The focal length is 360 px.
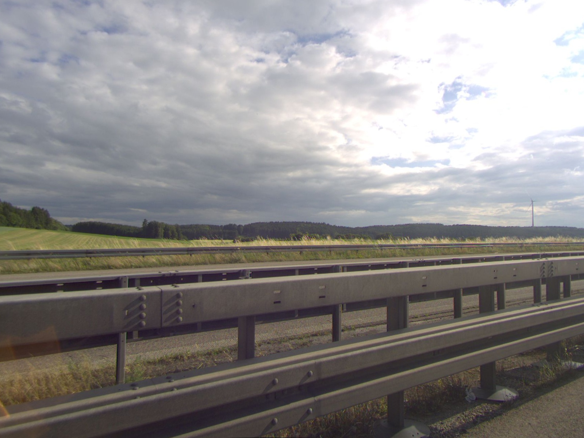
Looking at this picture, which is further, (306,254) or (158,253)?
(306,254)

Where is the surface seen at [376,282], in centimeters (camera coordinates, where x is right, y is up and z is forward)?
(245, -177, 1058)

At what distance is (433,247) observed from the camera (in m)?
24.8

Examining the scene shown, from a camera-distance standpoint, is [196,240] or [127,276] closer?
[127,276]

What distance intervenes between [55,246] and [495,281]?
1523 centimetres

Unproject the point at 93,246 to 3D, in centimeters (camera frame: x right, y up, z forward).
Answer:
(-774, -102, 1360)

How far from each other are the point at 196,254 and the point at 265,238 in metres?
4.18

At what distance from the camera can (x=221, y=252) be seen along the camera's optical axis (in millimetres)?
16693

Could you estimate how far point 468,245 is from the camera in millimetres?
27421

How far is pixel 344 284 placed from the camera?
1025 centimetres

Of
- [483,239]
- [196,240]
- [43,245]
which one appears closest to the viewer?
[43,245]

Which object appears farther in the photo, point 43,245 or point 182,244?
point 182,244

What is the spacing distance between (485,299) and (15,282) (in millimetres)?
11913

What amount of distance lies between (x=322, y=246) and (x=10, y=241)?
14014mm

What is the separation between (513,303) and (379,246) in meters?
14.0

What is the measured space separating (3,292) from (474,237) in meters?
28.6

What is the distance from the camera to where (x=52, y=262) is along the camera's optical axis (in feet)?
42.0

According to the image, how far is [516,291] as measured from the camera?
32.7 ft

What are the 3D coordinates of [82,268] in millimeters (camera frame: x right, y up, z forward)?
(-7734, -1737, 12832)

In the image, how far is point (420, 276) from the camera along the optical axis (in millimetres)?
11999

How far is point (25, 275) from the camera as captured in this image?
1020 centimetres

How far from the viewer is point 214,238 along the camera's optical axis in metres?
16.8

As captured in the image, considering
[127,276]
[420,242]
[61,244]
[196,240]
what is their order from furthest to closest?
[420,242], [196,240], [61,244], [127,276]
